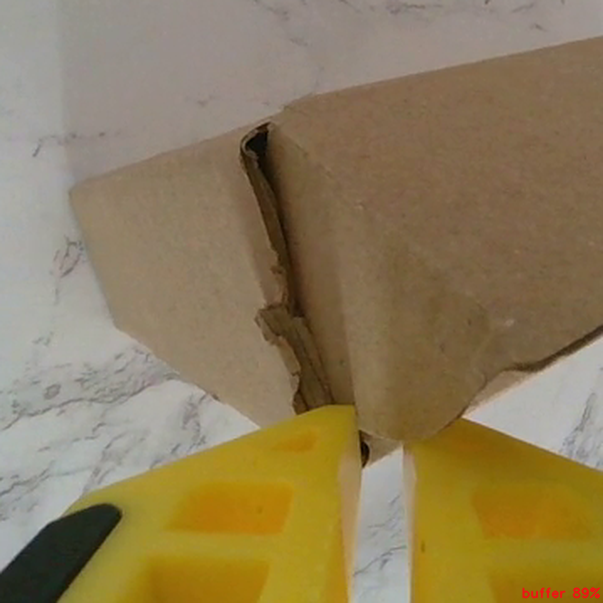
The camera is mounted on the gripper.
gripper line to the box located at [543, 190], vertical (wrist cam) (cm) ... up by 4
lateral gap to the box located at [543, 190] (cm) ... right by 2
